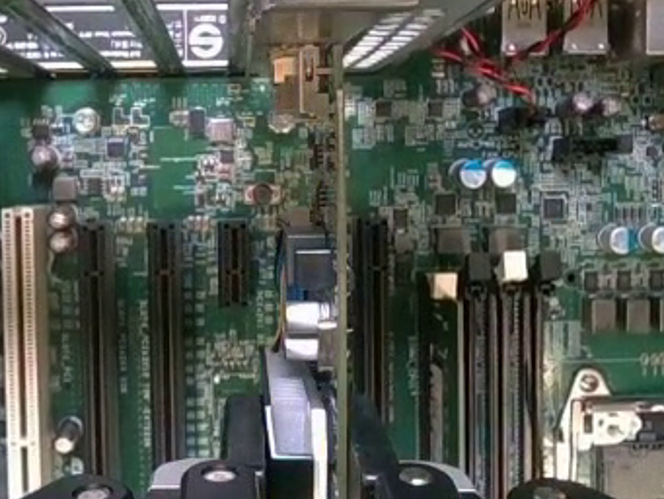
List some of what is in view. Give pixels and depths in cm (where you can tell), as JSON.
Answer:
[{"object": "green motherboard", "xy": [184, 156], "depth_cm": 22.5}, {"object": "gpu", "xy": [302, 293]}]

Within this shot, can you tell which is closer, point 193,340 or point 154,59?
point 154,59

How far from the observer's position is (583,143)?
23.1 centimetres

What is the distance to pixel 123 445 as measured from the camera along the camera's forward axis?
230mm

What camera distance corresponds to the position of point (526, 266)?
24.0 cm

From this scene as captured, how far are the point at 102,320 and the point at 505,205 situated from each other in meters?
0.126

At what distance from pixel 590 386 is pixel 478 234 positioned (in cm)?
5.8

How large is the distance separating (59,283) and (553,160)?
0.505 ft

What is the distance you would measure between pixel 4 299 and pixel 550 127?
0.169 meters

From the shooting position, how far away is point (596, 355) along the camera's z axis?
249mm

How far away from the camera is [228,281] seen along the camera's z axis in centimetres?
22.3

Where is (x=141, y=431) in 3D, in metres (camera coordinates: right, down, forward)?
(-0.058, 0.055, 0.231)

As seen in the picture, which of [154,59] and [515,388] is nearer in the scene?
[154,59]

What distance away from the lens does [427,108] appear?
23.3 cm

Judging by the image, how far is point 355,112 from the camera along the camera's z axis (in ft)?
0.758

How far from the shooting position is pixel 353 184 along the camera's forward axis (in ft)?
0.765

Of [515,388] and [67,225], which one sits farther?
[515,388]

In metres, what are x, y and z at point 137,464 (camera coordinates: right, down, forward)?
(-0.059, 0.065, 0.232)
